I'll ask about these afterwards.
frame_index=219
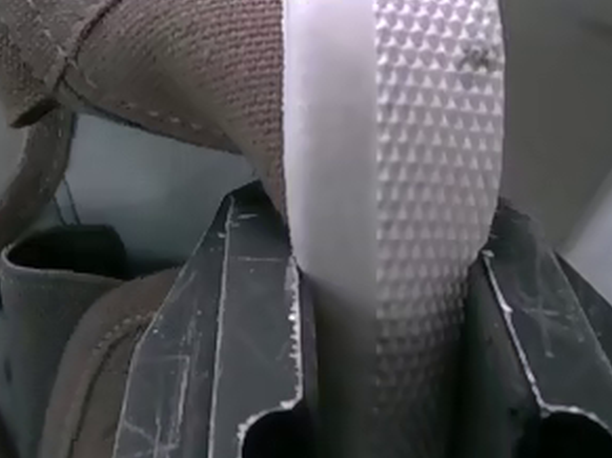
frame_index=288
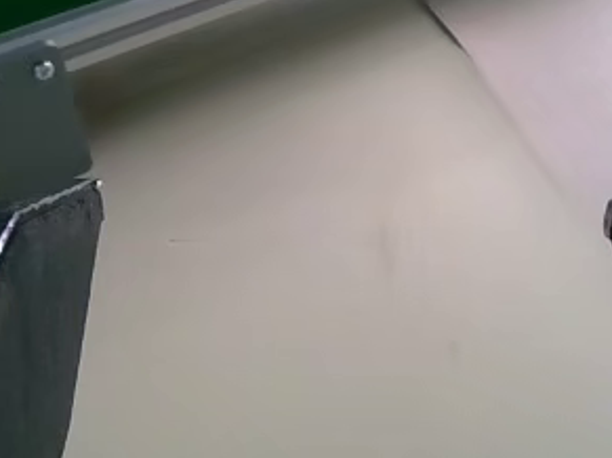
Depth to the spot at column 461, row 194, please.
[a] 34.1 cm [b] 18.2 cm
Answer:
[a] 34.1 cm
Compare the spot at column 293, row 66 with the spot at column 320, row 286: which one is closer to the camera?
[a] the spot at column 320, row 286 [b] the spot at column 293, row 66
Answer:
[a] the spot at column 320, row 286
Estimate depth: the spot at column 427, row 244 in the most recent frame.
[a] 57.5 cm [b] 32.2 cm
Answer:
[b] 32.2 cm
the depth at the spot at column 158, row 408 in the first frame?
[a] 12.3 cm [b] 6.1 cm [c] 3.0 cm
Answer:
[b] 6.1 cm
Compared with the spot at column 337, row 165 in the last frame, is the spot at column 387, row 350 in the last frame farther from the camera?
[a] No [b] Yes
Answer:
[a] No
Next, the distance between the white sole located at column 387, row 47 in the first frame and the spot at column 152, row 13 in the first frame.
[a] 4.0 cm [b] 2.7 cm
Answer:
[b] 2.7 cm
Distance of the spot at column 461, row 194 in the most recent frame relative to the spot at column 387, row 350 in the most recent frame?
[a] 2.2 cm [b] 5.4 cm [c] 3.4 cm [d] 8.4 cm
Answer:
[d] 8.4 cm
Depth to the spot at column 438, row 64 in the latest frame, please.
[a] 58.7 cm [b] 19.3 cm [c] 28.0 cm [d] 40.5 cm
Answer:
[d] 40.5 cm
